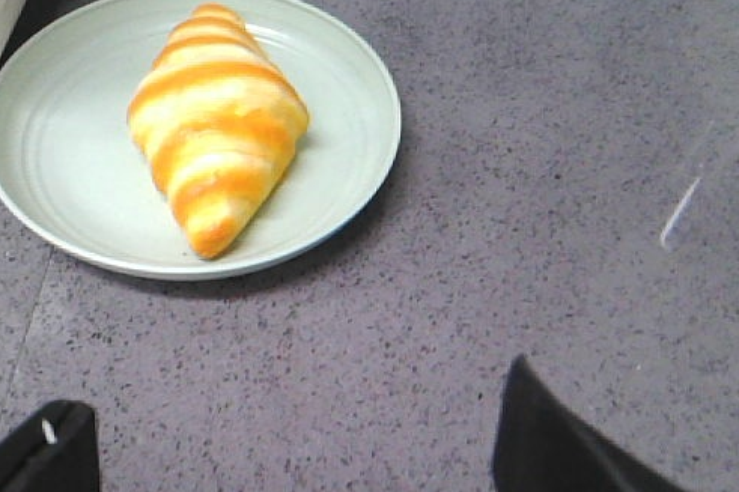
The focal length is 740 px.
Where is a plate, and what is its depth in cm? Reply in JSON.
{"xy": [63, 164], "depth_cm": 35.7}
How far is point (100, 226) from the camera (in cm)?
33.4
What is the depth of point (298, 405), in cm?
28.9
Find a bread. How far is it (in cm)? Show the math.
Position in the image: (217, 119)
Edge pixels: (152, 172), (283, 75)
Size in pixels = √((283 − 152)² + (172 − 75)²) = 163 px
Real size ≈ 7.3 cm
Depth = focal length × real size / size in pixels = 740 × 7.3 / 163 = 33.1 cm
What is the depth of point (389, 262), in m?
0.331
